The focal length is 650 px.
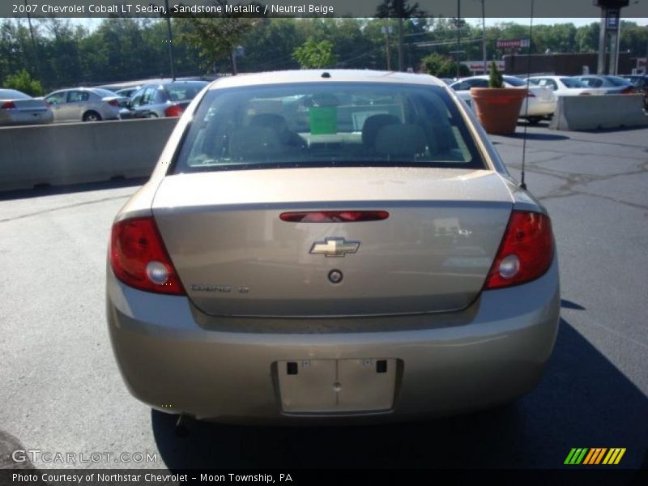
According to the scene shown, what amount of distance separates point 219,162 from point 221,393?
3.57 ft

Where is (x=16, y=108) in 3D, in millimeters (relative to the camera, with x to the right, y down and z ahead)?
(-9462, -4151, 19859)

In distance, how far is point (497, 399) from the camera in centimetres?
248

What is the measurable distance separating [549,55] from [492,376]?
251ft

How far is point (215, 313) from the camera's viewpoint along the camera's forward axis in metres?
2.41

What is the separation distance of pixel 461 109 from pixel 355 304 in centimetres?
146

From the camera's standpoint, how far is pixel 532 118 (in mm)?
19234

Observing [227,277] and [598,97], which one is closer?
[227,277]

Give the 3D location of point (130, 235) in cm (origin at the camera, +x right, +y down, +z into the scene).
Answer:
(-74, -3, 247)

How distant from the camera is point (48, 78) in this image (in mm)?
64188

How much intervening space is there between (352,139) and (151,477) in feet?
6.13

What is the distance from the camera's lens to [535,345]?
2.45m

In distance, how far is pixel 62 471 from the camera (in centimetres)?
276

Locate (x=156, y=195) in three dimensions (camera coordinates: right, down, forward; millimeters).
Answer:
(-666, -189, 2570)

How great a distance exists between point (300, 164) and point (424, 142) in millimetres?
643

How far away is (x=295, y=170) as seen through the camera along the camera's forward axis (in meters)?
2.78

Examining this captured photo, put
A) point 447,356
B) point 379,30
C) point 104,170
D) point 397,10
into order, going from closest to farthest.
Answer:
1. point 447,356
2. point 104,170
3. point 397,10
4. point 379,30

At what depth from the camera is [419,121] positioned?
3.45m

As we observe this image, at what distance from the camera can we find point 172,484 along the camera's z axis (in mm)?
2666

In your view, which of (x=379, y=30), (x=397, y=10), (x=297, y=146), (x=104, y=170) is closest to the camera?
(x=297, y=146)

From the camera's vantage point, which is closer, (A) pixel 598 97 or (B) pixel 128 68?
(A) pixel 598 97

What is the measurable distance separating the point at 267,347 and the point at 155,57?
68320 mm

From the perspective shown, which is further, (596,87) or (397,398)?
(596,87)
